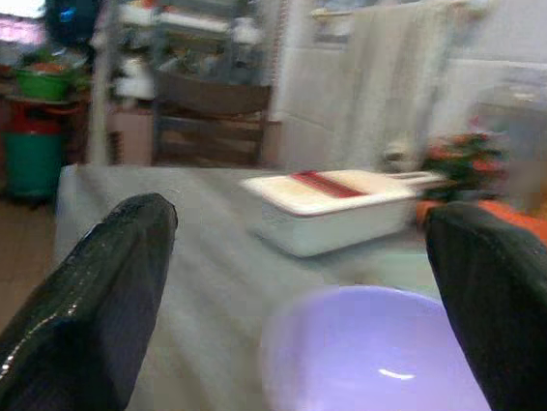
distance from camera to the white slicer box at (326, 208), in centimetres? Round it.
36
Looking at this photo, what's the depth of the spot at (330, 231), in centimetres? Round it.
39
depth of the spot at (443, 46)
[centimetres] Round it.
79
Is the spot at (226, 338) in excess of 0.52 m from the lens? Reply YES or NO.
NO
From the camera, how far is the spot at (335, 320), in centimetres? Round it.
20
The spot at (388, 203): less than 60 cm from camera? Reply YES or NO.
YES
